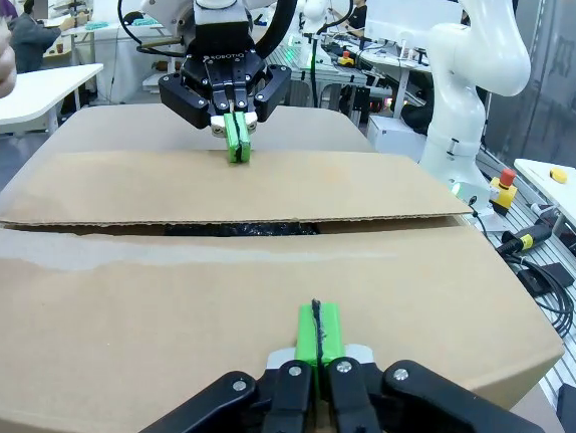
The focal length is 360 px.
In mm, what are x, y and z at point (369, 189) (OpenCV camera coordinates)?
(62, -20, 268)

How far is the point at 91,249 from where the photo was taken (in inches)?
7.14

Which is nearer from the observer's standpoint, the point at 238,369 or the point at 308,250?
the point at 238,369

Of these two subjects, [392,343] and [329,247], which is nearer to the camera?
[392,343]

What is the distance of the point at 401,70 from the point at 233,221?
2171mm

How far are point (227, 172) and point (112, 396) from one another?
0.612 ft

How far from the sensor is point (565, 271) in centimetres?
59.6

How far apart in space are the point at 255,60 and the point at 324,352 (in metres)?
0.290

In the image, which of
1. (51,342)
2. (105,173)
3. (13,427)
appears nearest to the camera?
(13,427)

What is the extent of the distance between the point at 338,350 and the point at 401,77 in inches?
88.78

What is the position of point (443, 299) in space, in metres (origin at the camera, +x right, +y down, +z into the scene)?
(0.082, 0.044, 0.177)

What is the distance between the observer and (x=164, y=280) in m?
0.169

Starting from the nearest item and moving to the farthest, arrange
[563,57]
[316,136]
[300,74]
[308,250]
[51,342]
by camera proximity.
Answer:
[51,342]
[308,250]
[316,136]
[300,74]
[563,57]

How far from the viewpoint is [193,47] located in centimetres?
31.3

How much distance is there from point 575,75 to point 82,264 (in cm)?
339.7

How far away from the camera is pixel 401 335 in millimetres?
156

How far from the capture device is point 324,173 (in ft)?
0.931

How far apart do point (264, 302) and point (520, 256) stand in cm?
68.8

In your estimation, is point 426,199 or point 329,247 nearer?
point 329,247

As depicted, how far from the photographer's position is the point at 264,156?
11.85 inches

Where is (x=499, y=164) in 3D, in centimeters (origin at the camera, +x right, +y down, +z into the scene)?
(206.7, -51.2, 311.6)

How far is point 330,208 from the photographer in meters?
0.238

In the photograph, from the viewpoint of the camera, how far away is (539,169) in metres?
0.901
